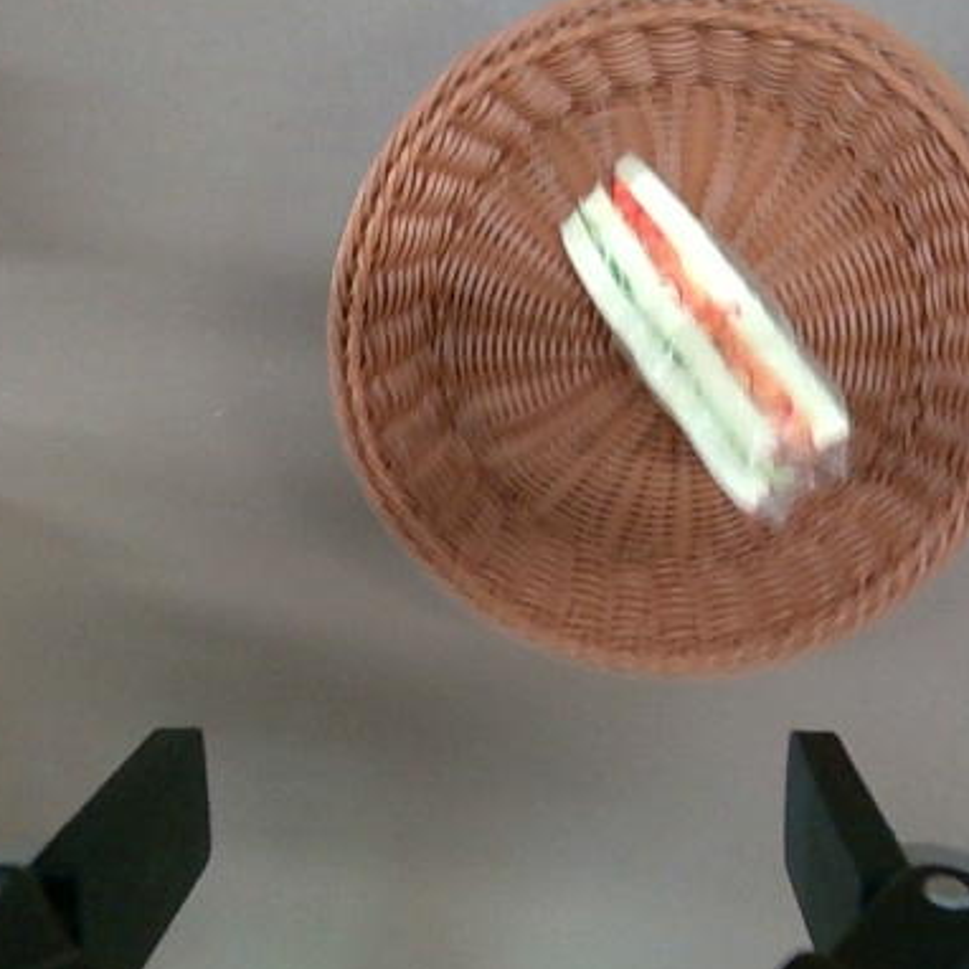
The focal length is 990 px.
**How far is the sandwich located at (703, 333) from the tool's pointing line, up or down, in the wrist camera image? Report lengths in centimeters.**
up 5.4

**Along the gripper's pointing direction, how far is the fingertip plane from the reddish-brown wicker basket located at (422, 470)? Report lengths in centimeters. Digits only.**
28.1

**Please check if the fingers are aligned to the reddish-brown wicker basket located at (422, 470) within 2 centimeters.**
nope

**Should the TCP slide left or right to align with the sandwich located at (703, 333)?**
right

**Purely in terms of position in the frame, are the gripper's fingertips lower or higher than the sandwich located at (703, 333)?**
lower

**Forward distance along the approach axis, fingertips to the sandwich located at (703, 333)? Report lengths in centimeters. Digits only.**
20.7

